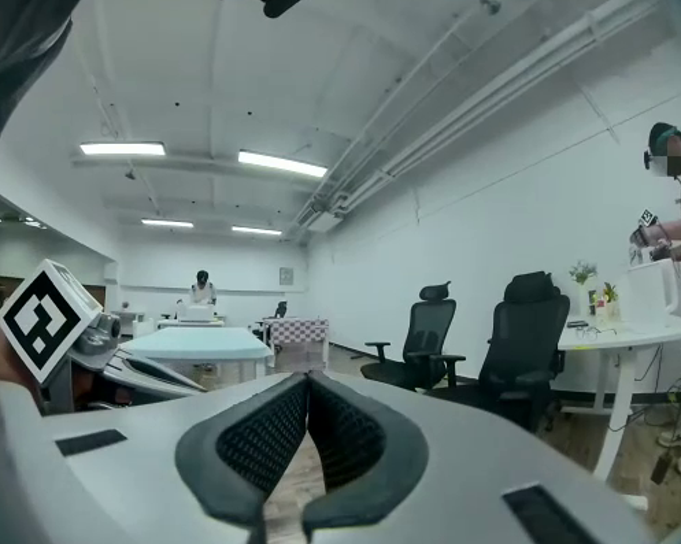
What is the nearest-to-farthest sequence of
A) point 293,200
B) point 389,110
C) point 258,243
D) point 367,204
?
point 389,110 < point 367,204 < point 293,200 < point 258,243

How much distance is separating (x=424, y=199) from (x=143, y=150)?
376.5 cm

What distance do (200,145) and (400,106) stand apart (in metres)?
3.16

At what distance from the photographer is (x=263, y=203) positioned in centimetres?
449.0

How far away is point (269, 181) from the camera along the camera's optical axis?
3.44 meters

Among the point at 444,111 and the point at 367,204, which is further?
the point at 367,204

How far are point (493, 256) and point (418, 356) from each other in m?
1.50

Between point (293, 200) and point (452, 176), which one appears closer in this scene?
point (452, 176)

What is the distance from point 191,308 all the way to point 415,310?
8.782 feet

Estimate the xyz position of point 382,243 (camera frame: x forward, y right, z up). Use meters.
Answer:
(3.562, 0.740, 0.496)

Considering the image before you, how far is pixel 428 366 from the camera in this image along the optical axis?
129.6 centimetres

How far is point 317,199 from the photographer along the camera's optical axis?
4.01 meters

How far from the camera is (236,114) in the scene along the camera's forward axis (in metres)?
2.27

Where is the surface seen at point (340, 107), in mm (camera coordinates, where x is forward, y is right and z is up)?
(2481, 65, 2327)

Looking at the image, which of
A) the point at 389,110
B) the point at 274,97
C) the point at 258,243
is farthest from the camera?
the point at 258,243

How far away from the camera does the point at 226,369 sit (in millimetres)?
2654

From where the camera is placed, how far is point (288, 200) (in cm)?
448.1

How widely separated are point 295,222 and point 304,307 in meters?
2.52

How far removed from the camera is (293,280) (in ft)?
19.19

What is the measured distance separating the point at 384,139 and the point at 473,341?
9.307ft

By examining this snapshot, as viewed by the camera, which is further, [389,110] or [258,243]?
[258,243]

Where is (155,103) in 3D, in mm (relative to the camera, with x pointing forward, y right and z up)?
(1654, -2444, 2367)

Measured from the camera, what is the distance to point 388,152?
10.346ft
